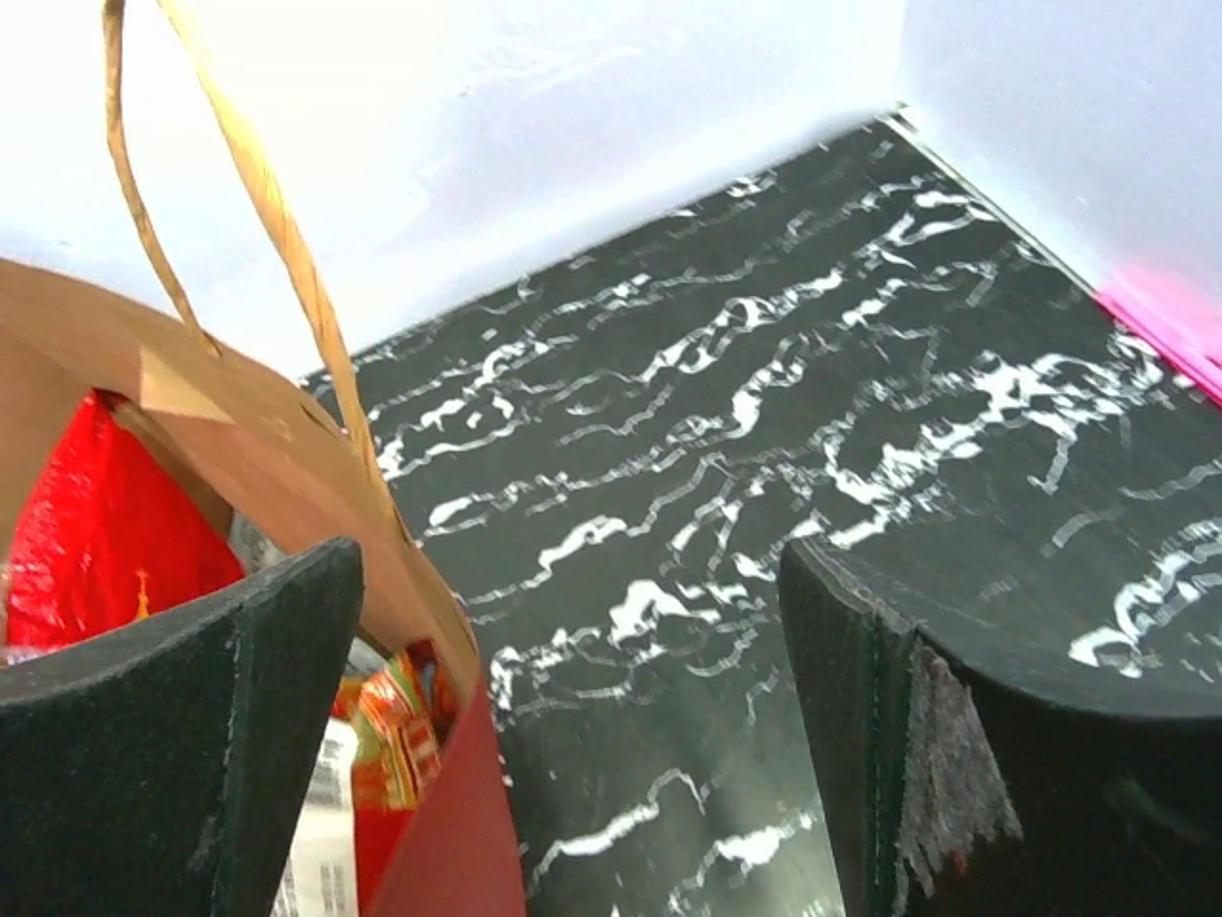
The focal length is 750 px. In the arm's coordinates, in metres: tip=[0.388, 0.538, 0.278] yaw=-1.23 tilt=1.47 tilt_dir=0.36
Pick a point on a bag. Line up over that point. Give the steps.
Bag: pixel (252, 434)
Where the gripper would land: (656, 788)
Gap right in the image ≈ -0.098 m
Gap up in the image ≈ 0.058 m
Image right, in the arm's axes = (cos(yaw), sin(yaw)) = (cos(-1.23), sin(-1.23)) = (0.334, -0.942)
Image up, in the arm's axes = (-sin(yaw), cos(yaw)) = (0.942, 0.334)
Move = gap right × image right + gap up × image up = -0.098 × (0.334, -0.942) + 0.058 × (0.942, 0.334) = (0.022, 0.112) m
Goal = tip + move = (0.388, 0.538) + (0.022, 0.112) = (0.410, 0.650) m
Length of the move = √(0.022² + 0.112²) = 0.114 m
Lined up before the move (within 0.02 m)? 0.114 ≥ 0.02, so no
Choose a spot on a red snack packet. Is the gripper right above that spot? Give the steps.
Red snack packet: pixel (111, 545)
Where the gripper would land: (656, 788)
Gap right in the image ≈ -0.168 m
Gap up in the image ≈ 0.049 m
Image right, in the arm's axes = (cos(yaw), sin(yaw)) = (cos(-1.23), sin(-1.23)) = (0.334, -0.942)
Image up, in the arm's axes = (-sin(yaw), cos(yaw)) = (0.942, 0.334)
Move = gap right × image right + gap up × image up = -0.168 × (0.334, -0.942) + 0.049 × (0.942, 0.334) = (-0.010, 0.175) m
Goal = tip + move = (0.388, 0.538) + (-0.010, 0.175) = (0.378, 0.713) m
Length of the move = √((-0.010)² + 0.175²) = 0.175 m
Lined up (within 0.02 m)? 0.175 ≥ 0.02, so no
